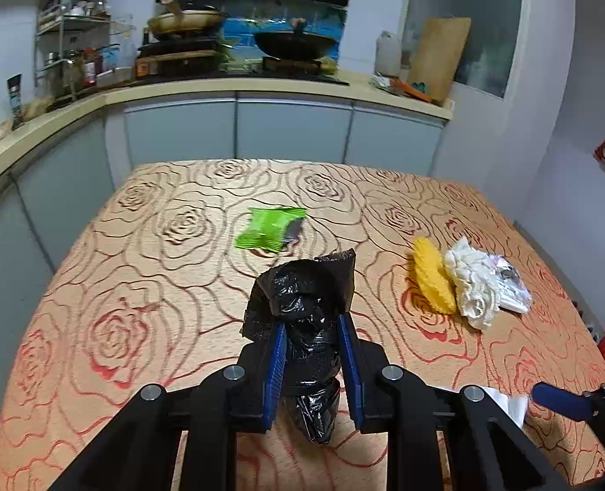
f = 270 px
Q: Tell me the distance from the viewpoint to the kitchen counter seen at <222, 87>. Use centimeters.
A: 67.2 cm
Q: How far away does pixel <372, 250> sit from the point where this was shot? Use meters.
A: 0.278 m
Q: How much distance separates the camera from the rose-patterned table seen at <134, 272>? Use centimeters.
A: 21.7 cm
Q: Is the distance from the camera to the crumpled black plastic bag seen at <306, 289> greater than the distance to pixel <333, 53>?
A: No
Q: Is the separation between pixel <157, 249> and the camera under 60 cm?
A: Yes
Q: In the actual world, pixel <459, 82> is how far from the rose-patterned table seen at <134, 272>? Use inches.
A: 43.0 in
